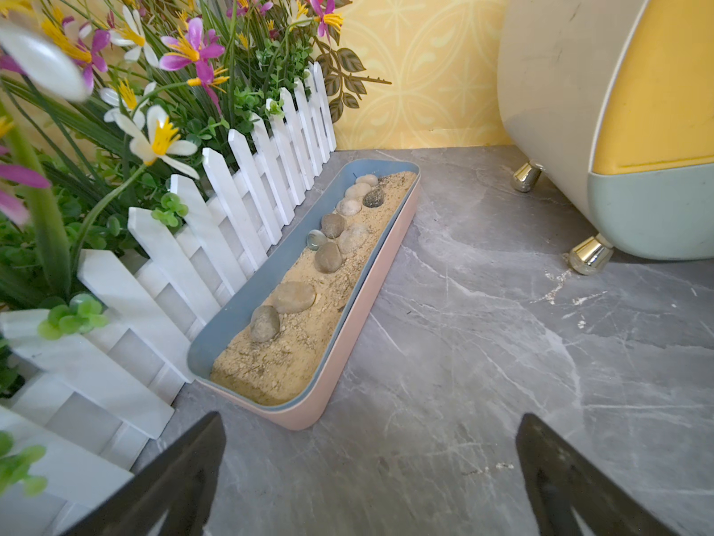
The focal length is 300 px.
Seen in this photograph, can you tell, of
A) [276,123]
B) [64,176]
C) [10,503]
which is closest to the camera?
[10,503]

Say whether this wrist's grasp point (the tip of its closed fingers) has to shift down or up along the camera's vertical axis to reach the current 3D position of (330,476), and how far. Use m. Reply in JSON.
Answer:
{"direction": "down", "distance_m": 0.065}

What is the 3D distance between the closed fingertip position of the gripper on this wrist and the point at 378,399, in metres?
0.11

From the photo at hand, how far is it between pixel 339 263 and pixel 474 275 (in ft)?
0.39

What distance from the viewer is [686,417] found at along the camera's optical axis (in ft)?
0.54

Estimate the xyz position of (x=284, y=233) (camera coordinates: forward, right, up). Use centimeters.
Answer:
(34.9, -8.3, 3.8)

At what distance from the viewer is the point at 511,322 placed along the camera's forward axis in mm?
224

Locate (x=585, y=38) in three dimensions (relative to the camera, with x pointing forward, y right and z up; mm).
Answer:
(161, 129, 121)

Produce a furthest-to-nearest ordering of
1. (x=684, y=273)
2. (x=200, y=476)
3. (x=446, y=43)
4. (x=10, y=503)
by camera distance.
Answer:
1. (x=446, y=43)
2. (x=684, y=273)
3. (x=10, y=503)
4. (x=200, y=476)

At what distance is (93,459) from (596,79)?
0.33m

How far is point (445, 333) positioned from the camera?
22.7 cm

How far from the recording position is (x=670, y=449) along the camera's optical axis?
157 millimetres

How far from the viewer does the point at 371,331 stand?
0.24 m

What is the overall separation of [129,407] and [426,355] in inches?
7.57

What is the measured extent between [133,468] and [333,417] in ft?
0.42

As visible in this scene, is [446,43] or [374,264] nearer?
[374,264]

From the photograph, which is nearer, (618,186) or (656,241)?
(618,186)

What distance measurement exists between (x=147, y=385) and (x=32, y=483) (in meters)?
0.10

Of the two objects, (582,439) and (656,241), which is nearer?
(582,439)

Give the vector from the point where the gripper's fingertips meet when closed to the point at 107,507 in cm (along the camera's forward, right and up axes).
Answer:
(-3.2, -5.4, 0.2)

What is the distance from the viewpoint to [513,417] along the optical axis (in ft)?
0.59

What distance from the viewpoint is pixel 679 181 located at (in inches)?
6.52

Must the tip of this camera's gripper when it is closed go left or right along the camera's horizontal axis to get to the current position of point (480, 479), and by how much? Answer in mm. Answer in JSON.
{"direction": "right", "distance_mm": 64}

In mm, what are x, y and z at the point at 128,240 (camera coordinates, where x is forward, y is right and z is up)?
(189, -141, 16)

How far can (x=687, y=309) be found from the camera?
0.21 metres

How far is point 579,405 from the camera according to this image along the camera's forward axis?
17.8cm

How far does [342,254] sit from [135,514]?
8.01 inches
